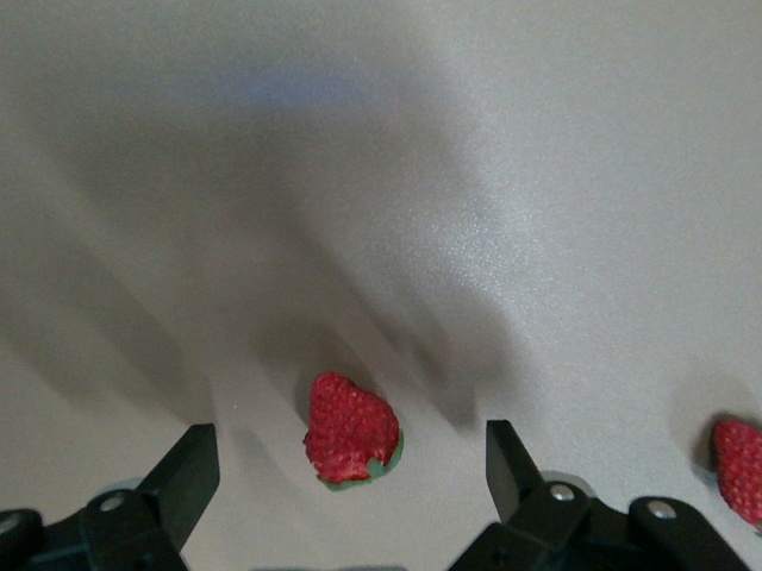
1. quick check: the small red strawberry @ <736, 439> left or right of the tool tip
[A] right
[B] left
[A] right
